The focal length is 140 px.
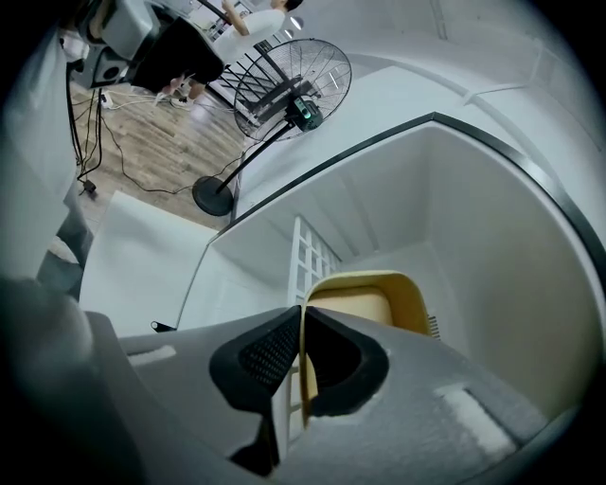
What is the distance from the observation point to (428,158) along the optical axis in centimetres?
11.6

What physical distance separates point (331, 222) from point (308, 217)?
1.40 inches

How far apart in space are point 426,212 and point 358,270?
0.518 ft

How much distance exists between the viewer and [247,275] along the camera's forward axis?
32.5 centimetres

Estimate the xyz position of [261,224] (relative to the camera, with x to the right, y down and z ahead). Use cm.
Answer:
(-6.5, -2.1, 21.5)

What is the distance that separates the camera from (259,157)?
1.391 meters

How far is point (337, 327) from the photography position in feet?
0.237

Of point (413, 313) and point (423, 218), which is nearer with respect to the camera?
point (413, 313)

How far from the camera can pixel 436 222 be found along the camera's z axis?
0.514ft

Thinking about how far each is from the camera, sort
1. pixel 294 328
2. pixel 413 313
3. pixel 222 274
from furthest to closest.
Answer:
pixel 222 274
pixel 413 313
pixel 294 328

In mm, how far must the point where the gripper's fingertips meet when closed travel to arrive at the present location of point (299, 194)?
126

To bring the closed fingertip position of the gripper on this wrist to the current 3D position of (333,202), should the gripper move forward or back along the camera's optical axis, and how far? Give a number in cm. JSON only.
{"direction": "forward", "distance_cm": 7.3}

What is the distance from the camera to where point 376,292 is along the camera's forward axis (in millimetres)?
133

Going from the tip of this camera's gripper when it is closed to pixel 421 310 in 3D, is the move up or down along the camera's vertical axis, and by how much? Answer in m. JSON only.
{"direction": "down", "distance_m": 0.021}

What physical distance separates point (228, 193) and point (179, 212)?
499mm

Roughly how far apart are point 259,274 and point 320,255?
7.48 inches

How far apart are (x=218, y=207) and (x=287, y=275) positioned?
1.127 meters

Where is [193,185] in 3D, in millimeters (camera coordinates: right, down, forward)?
(-946, -450, 1010)

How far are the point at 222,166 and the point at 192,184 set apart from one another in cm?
44.3

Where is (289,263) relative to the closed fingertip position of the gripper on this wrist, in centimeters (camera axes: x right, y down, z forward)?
(-2.3, 0.2, 18.9)

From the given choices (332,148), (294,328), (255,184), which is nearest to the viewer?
(294,328)

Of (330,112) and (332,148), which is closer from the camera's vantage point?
(332,148)

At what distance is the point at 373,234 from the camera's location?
0.220 meters

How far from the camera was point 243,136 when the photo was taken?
68.61 inches

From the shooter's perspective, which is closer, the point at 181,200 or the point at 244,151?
the point at 181,200

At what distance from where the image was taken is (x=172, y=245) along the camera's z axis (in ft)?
0.789

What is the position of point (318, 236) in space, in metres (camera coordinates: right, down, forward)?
(0.024, -0.002, 0.227)
